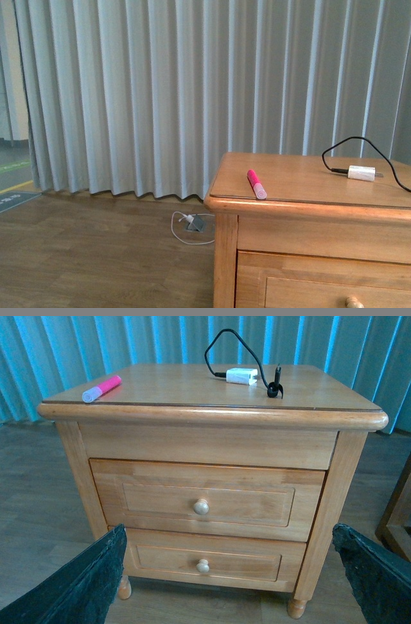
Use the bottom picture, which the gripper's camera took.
Operator: Checking: how far is the top drawer seen at [257, 502] from my camera right now?
Robot: 16.5 inches
Operator: Does the end effector have to travel left to line up with the top drawer seen at [257, 502]? True or false?
Robot: false
